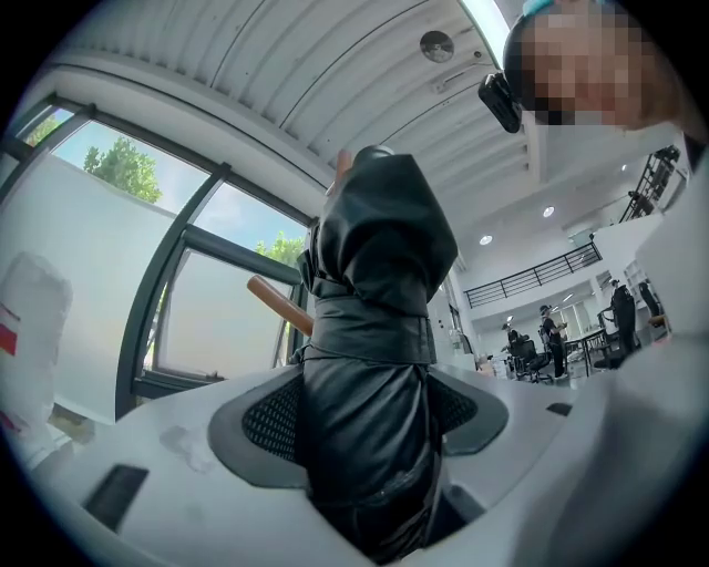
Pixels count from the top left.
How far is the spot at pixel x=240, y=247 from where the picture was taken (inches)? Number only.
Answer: 37.1
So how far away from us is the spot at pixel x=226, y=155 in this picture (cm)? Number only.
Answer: 88.9
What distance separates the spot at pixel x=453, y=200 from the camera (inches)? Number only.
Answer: 66.5
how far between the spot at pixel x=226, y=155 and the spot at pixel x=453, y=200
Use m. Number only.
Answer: 2.266
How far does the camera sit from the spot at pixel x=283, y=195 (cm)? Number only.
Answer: 131.2
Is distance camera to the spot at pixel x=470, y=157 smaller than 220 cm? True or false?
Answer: True
